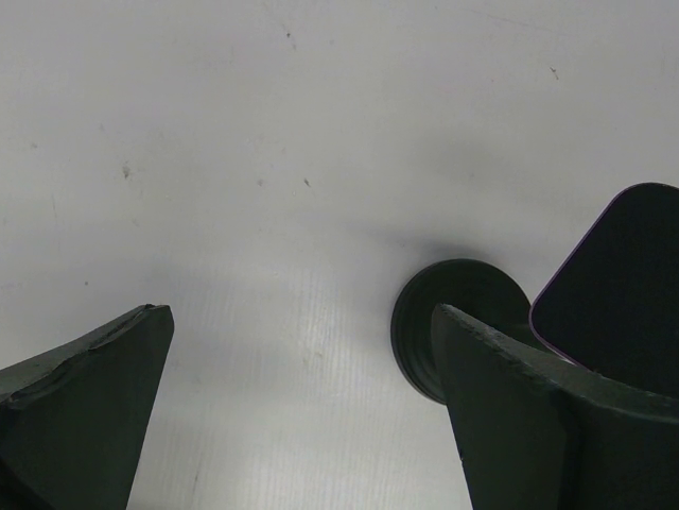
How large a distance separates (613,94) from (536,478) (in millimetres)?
382

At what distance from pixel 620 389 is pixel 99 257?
284mm

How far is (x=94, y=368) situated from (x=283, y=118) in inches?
10.05

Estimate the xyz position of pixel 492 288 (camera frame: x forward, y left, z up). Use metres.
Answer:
(0.325, -0.104, -0.023)

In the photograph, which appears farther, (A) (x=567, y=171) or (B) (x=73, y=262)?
(A) (x=567, y=171)

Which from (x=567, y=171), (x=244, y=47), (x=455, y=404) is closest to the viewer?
(x=455, y=404)

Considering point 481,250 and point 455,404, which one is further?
point 481,250

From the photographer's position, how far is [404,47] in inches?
13.63

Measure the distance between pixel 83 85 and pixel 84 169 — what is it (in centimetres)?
5.8

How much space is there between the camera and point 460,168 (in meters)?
0.344

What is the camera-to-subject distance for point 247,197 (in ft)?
1.010

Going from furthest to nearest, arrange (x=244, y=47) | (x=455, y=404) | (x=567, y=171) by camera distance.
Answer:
(x=567, y=171), (x=244, y=47), (x=455, y=404)

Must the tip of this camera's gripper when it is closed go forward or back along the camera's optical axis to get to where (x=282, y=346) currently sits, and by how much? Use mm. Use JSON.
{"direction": "forward", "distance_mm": 153}

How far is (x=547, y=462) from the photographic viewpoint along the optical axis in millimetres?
81

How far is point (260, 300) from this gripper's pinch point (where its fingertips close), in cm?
15.8

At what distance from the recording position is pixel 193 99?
308 millimetres

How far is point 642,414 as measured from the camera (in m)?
0.065

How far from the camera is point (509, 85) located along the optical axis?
360 mm

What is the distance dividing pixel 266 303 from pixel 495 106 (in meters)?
0.225

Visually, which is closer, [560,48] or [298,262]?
[298,262]

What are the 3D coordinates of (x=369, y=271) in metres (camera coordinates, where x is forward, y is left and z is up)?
(0.320, -0.020, -0.011)

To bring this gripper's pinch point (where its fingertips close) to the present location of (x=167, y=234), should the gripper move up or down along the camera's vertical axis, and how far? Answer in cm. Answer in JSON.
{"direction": "up", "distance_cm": 3.3}

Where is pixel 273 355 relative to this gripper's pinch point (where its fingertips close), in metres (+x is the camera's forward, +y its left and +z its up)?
(0.151, 0.030, -0.046)

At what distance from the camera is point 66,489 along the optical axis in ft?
0.275

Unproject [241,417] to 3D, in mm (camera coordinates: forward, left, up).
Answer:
(291, 63, -104)

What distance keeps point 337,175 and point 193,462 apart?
0.211 metres

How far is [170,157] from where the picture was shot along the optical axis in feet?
0.985
